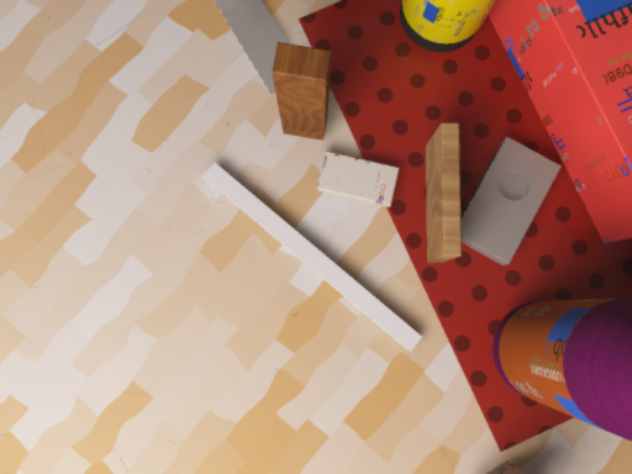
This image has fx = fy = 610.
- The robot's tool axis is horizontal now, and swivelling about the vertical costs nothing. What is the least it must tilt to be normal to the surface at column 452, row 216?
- 90°
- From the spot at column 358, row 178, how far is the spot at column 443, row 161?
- 6.8 cm
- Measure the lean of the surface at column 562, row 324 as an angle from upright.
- 0°
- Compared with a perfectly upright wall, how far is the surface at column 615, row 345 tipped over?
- 27°
